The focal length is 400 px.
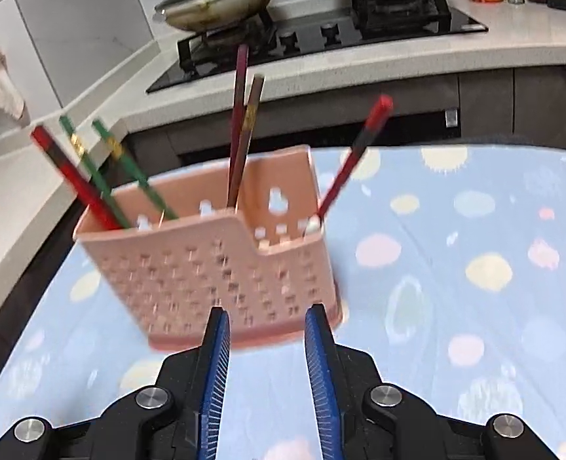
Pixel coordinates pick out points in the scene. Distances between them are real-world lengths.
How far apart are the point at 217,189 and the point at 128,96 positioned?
71.3 cm

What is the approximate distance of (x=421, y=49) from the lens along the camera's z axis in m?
0.66

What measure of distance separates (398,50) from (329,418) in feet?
2.44

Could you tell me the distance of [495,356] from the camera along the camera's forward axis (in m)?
0.28

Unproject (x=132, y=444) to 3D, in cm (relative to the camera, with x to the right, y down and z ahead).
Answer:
(-2.6, 3.8, 6.1)

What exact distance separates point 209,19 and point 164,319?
2.436 feet

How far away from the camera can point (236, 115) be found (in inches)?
11.37

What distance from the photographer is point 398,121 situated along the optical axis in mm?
748

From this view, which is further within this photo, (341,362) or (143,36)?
(143,36)

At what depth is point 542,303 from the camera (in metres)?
0.30

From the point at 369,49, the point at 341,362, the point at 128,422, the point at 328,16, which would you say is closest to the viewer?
the point at 128,422

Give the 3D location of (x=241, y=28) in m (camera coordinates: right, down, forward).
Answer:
(-0.101, -0.507, 0.932)

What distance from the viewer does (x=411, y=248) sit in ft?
1.28

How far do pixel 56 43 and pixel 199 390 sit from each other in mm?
951

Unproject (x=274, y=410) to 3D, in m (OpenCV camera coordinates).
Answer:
(-0.005, 0.140, 0.294)

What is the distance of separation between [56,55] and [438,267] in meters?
0.88

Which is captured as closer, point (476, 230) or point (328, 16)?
point (476, 230)

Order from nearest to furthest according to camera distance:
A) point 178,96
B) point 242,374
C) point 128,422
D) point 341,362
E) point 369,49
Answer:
point 128,422 < point 341,362 < point 242,374 < point 369,49 < point 178,96

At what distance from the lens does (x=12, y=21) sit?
0.64 metres

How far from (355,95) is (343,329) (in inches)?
20.11

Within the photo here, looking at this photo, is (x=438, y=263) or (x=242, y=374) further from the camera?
(x=438, y=263)

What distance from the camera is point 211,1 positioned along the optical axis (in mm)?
787

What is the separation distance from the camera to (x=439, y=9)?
2.567ft
